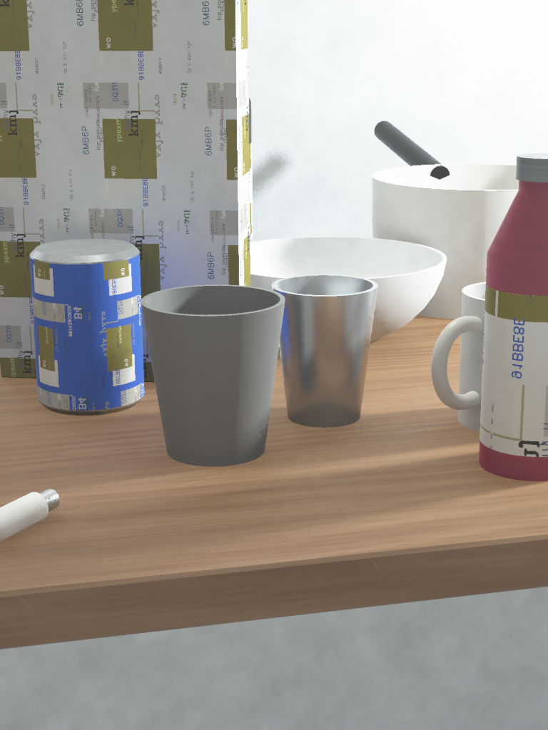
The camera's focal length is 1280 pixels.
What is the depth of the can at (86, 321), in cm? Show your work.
True span ≈ 12.5 cm
Edge pixels: (84, 238), (90, 415)
Span in the image = sqrt((90 - 84)^2 + (415 - 238)^2) = 177 px
Depth = focal length * true span / span in the image = 1280 * 12.5 / 177 = 90.4 cm
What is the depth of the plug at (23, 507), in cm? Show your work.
True span ≈ 1.5 cm
Edge pixels: (19, 498), (32, 524)
Span in the image = sqrt((32 - 19)^2 + (524 - 498)^2) = 29 px
Depth = focal length * true span / span in the image = 1280 * 1.5 / 29 = 66.2 cm
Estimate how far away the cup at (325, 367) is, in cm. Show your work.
True span ≈ 10.7 cm
Edge pixels: (325, 274), (325, 427)
Span in the image = 427 - 274 = 153 px
Depth = focal length * true span / span in the image = 1280 * 10.7 / 153 = 89.5 cm
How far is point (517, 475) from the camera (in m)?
0.741
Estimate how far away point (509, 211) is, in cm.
72.5
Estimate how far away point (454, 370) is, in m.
0.969
